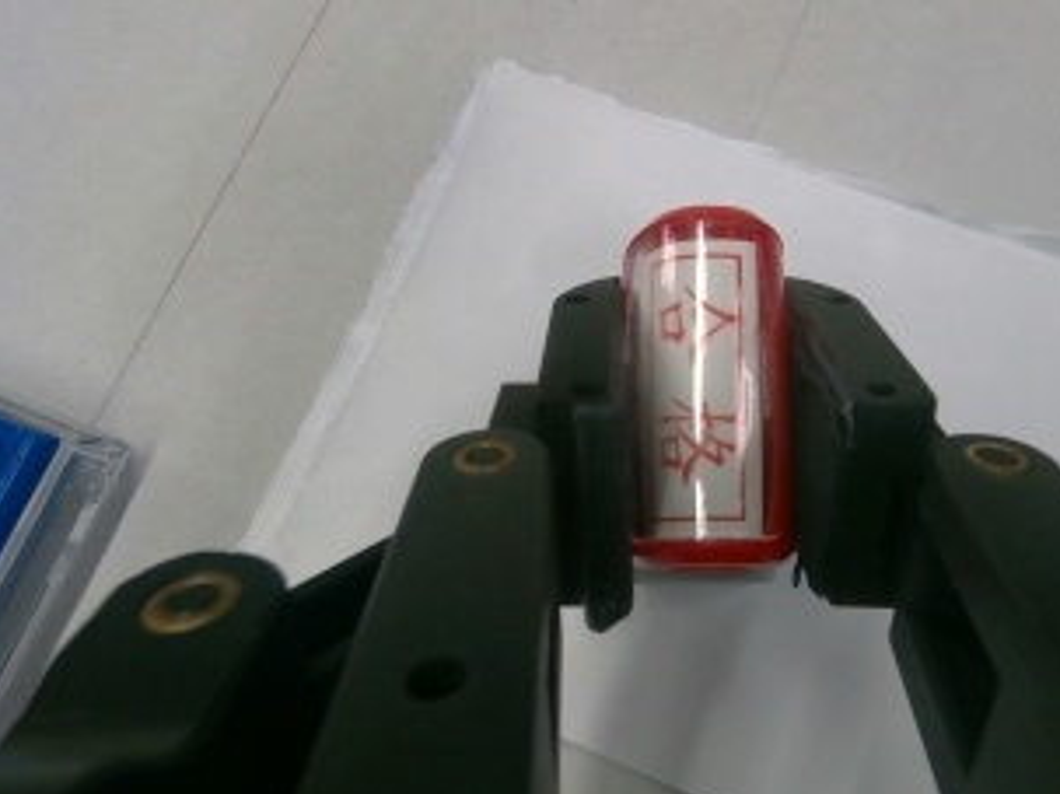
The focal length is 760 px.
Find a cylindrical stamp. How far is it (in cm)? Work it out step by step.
Pixel: (701, 274)
Endpoints: (701, 207), (715, 564)
Size in pixels = sqrt((715 - 701)^2 + (564 - 207)^2) = 357 px
True size: about 4.9 cm
Distance from the camera = focal length * true size / size in pixels = 760 * 4.9 / 357 = 10.4 cm
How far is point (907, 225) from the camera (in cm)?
13.7
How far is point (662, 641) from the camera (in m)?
0.12
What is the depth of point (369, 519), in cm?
12.8
